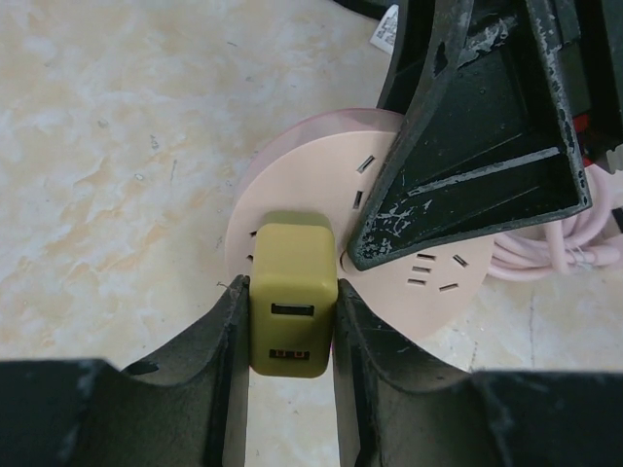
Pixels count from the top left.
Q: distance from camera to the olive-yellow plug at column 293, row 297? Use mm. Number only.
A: 119
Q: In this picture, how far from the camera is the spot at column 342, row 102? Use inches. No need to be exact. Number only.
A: 11
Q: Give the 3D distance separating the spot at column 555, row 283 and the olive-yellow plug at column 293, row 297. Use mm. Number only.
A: 220
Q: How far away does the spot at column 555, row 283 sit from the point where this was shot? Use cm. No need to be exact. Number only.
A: 27
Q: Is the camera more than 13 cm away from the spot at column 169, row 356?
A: No
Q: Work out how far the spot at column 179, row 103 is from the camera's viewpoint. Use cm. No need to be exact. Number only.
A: 28
